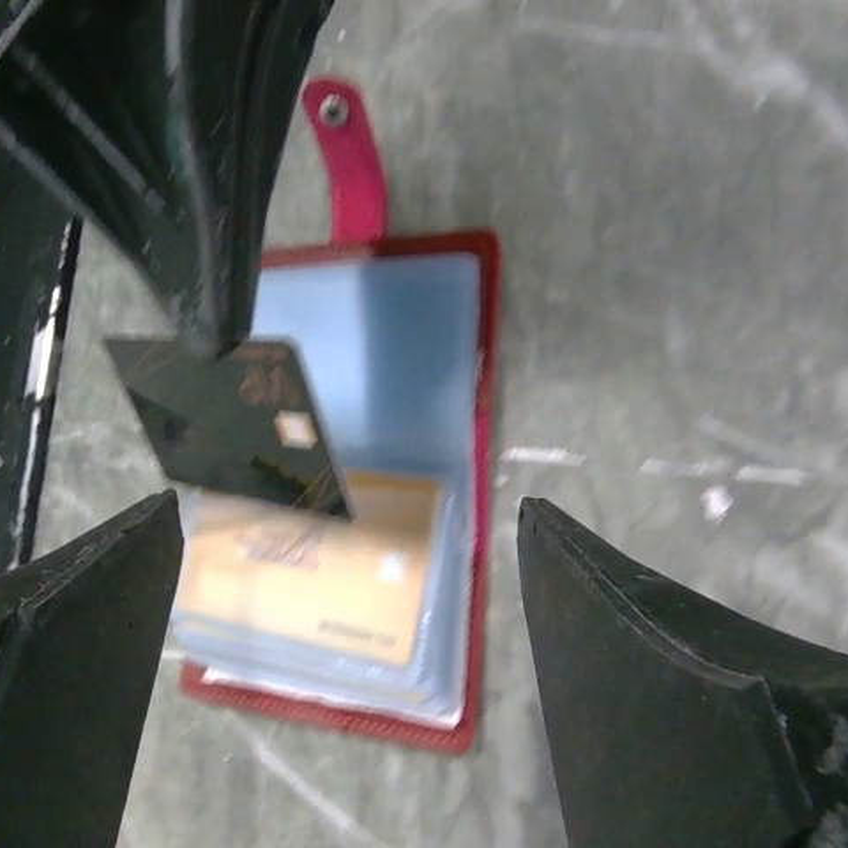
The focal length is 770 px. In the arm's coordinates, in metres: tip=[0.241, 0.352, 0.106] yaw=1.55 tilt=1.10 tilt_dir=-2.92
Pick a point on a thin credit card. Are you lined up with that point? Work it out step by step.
Thin credit card: pixel (227, 414)
Spot straight below the gripper: (489, 532)
Error right in the picture ≈ -0.053 m
Error up in the picture ≈ 0.030 m
Picture right, in the arm's axes = (cos(yaw), sin(yaw)) = (cos(1.55), sin(1.55)) = (0.021, 1.000)
Picture up, in the arm's axes = (-sin(yaw), cos(yaw)) = (-1.000, 0.021)
Move = error right × picture right + error up × picture up = -0.053 × (0.021, 1.000) + 0.030 × (-1.000, 0.021) = (-0.031, -0.052) m
Target = tip + move = (0.241, 0.352) + (-0.031, -0.052) = (0.210, 0.300) m
Length of the move = √((-0.031)² + (-0.052)²) = 0.061 m
Lined up (within 0.02 m)? 0.061 ≥ 0.02, so no
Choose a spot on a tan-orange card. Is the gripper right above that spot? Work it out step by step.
Tan-orange card: pixel (311, 578)
Spot straight below the gripper: (489, 532)
Error right in the picture ≈ -0.051 m
Error up in the picture ≈ -0.014 m
Picture right, in the arm's axes = (cos(yaw), sin(yaw)) = (cos(1.55), sin(1.55)) = (0.021, 1.000)
Picture up, in the arm's axes = (-sin(yaw), cos(yaw)) = (-1.000, 0.021)
Move = error right × picture right + error up × picture up = -0.051 × (0.021, 1.000) + (-0.014) × (-1.000, 0.021) = (0.013, -0.051) m
Target = tip + move = (0.241, 0.352) + (0.013, -0.051) = (0.254, 0.301) m
Length of the move = √(0.013² + (-0.051)²) = 0.053 m
Lined up (within 0.02 m)? 0.053 ≥ 0.02, so no
